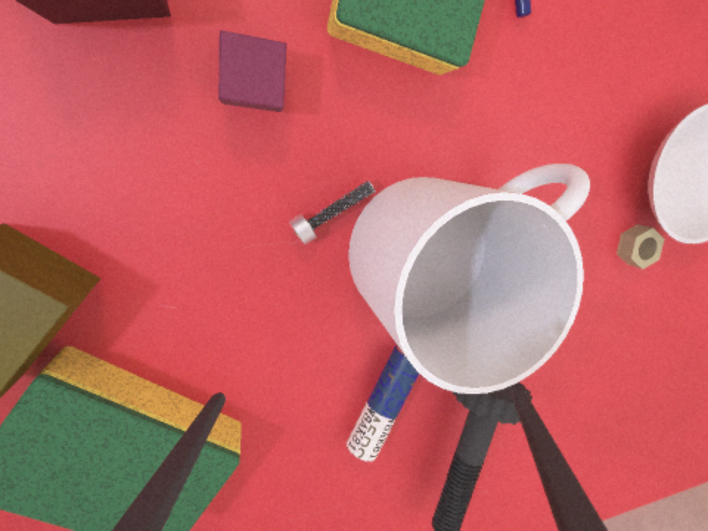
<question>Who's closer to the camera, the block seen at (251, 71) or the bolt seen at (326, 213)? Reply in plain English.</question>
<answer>That's the block.</answer>
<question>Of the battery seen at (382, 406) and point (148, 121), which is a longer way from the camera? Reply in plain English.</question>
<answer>That's the battery seen at (382, 406).</answer>
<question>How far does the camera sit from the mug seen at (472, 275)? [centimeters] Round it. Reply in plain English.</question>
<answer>Around 27 cm.</answer>
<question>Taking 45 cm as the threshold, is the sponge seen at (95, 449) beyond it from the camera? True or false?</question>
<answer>False</answer>
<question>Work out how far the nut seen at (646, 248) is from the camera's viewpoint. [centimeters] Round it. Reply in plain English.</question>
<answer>The camera is 29 cm from the nut seen at (646, 248).</answer>
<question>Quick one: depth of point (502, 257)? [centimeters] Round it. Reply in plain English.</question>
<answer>About 24 cm from the camera.</answer>
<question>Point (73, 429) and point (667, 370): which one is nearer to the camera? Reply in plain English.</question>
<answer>Pretty sure it's point (73, 429).</answer>
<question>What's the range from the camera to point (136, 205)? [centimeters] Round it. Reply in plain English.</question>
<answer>I'd say 22 cm.</answer>
